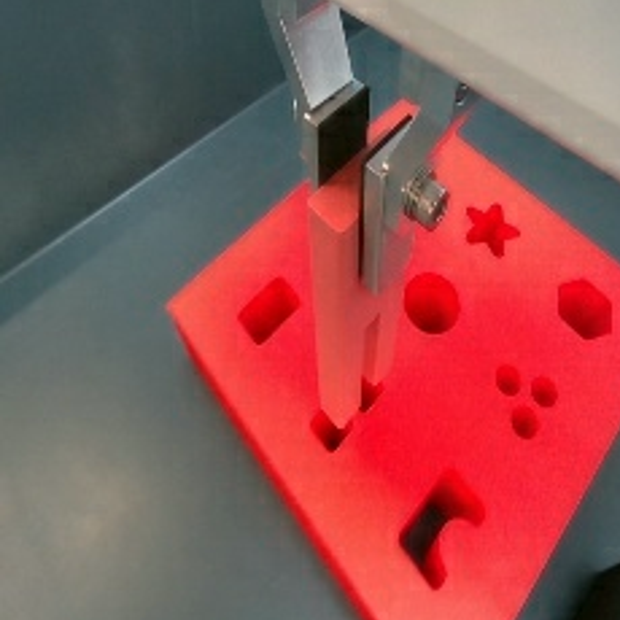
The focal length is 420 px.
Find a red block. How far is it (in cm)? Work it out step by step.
Pixel: (524, 349)
Edges: (297, 513), (596, 249)
Size in pixels = √((596 − 297)² + (513 − 249)²) = 399 px
Actual size ≈ 23.0 cm
Distance from the camera = focal length × actual size ÷ size in pixels = 420 × 23.0 ÷ 399 = 24.2 cm
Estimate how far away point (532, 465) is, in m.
0.219
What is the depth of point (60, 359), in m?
0.303
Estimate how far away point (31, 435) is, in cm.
27.9
